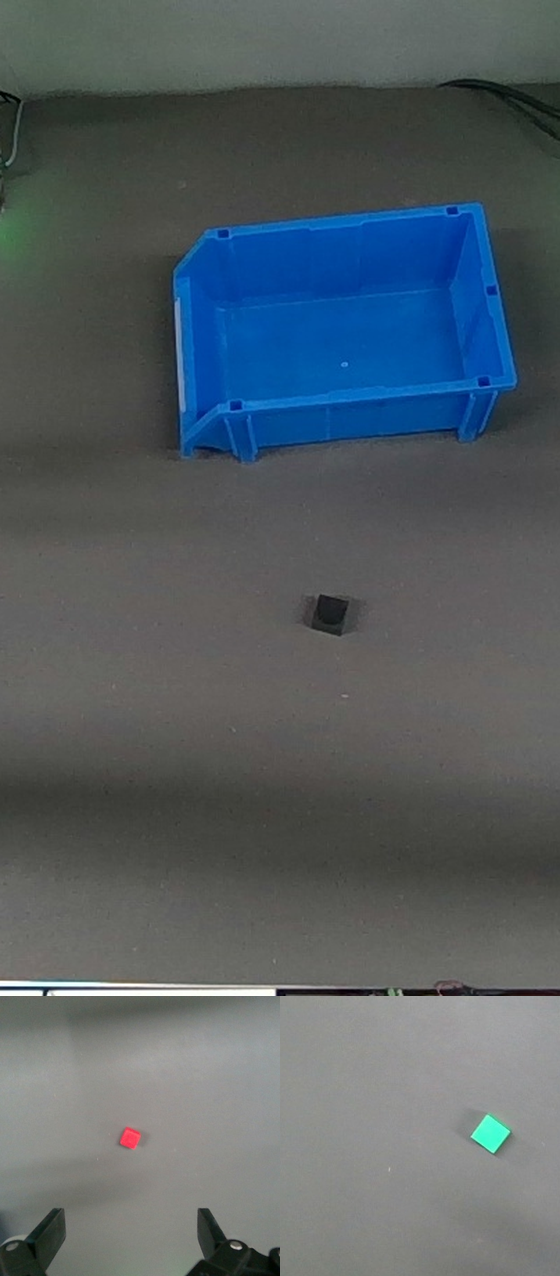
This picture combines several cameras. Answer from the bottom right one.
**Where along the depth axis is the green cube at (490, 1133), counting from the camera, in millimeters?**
The camera is 519 millimeters from the green cube at (490, 1133).

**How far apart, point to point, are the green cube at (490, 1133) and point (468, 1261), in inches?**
About 7.6 inches, straight-line.

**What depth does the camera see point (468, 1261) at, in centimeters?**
57.2 centimeters or so.

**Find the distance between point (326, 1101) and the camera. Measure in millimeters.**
Depth: 583 millimeters.

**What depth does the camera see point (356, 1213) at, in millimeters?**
It's about 598 millimeters away.

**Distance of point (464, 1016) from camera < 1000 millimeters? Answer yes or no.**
Yes

